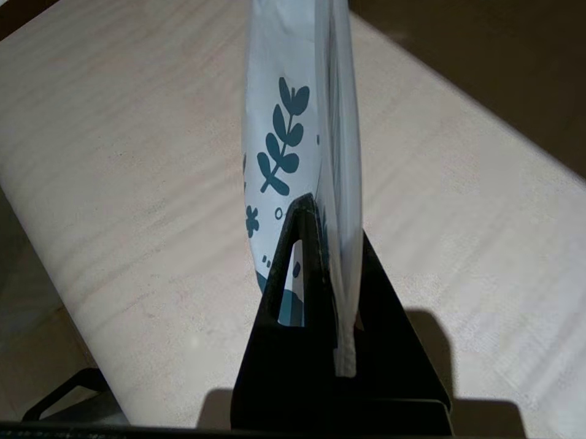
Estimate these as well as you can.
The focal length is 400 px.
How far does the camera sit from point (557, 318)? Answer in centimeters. 14
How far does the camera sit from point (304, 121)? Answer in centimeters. 13
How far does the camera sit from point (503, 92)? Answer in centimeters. 18
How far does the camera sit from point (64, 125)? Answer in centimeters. 21
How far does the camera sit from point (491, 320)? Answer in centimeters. 15
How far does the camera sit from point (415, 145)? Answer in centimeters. 18
